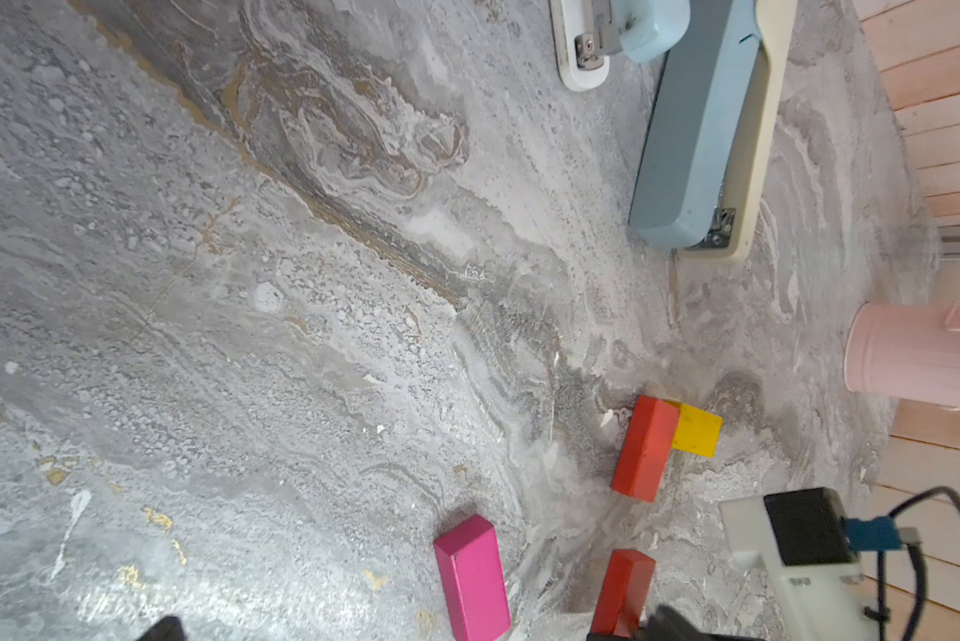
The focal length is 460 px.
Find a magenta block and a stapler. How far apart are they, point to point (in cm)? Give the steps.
Magenta block: pixel (467, 545), depth ≈ 21.9 cm
Stapler: pixel (719, 92), depth ≈ 23.5 cm
Difference across the image ≈ 24.7 cm
Depth difference = 23.5 - 21.9 = 1.6 cm
Total distance = √(difference across the image² + depth difference²) = √(24.7² + 1.6²) = 24.8 cm
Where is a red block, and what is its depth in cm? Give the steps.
Pixel: (650, 434)
Opposite edges: (631, 496), (661, 401)
Size in pixels = √((661 - 631)² + (496 - 401)²) = 100 px
Physical size ≈ 5.7 cm
Depth = focal length · physical size / size in pixels = 460 · 5.7 / 100 = 26.2 cm
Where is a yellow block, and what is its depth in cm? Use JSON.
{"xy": [701, 425], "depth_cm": 31.1}
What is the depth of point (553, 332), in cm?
24.6
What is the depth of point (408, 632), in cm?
22.4
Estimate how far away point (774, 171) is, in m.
0.342
